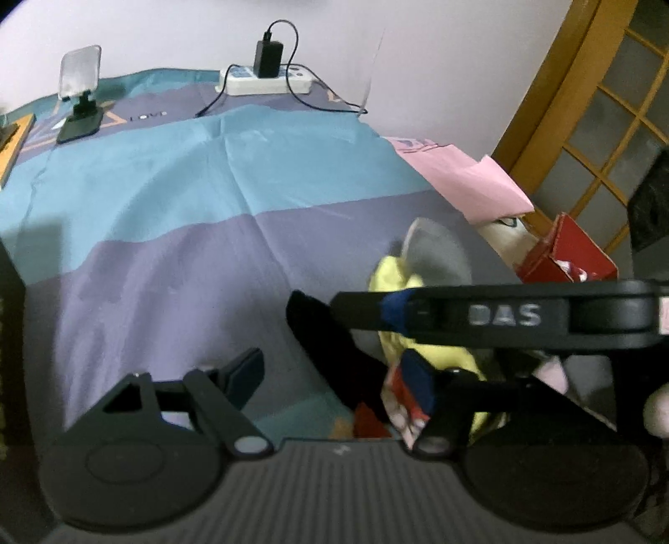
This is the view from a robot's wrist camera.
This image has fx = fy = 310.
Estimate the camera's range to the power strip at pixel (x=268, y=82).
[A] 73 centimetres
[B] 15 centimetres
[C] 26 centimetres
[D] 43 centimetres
D

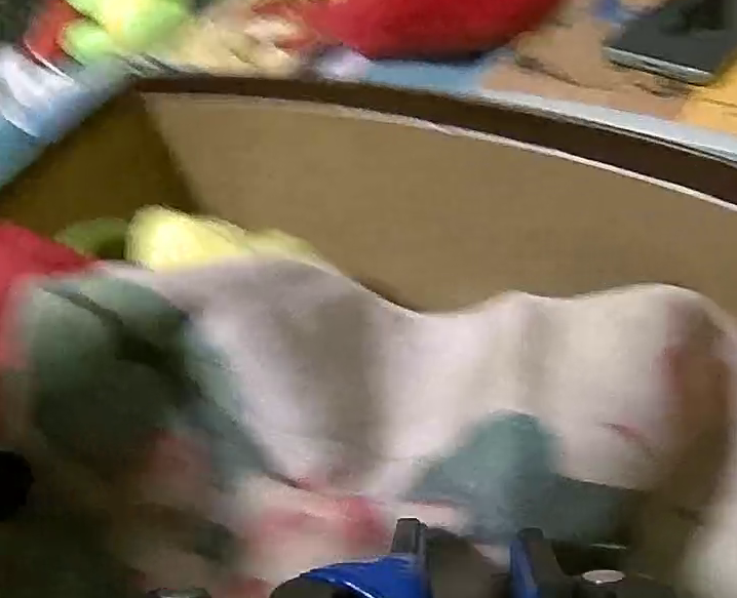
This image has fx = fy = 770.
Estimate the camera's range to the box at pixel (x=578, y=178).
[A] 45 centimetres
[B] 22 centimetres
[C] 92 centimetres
B

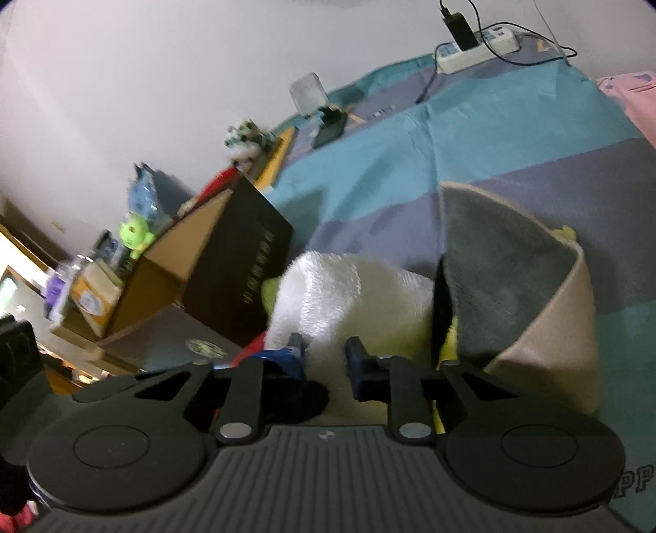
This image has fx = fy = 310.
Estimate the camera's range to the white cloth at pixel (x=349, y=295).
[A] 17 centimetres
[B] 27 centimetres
A

